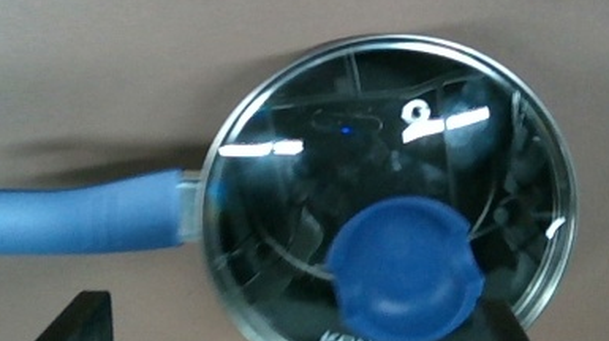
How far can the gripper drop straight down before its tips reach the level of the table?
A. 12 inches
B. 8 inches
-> B. 8 inches
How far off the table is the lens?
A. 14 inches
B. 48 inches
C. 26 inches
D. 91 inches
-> A. 14 inches
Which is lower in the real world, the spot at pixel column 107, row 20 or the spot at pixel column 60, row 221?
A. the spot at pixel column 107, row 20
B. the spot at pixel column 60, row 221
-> A. the spot at pixel column 107, row 20
